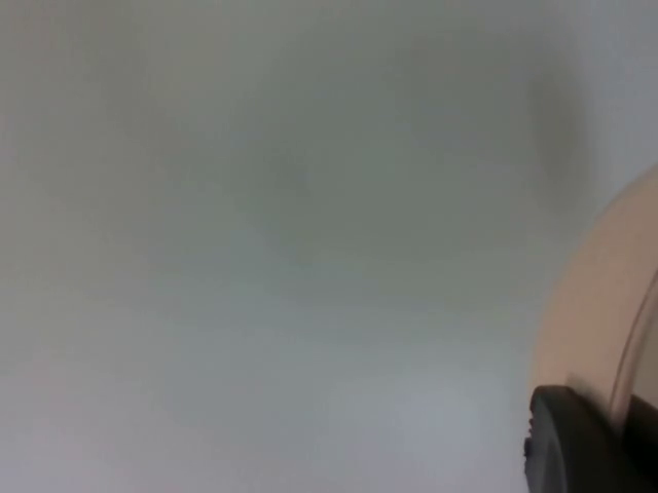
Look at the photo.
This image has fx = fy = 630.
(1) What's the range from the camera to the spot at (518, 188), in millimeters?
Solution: 281 mm
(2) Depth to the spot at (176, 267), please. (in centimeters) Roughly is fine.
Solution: 27 cm
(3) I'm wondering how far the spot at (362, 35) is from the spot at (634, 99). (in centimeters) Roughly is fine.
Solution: 13 cm
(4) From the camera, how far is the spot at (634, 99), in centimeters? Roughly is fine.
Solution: 28 cm
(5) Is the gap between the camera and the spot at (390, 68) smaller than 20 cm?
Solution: no
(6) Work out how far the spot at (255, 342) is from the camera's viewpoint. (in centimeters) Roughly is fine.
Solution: 27 cm
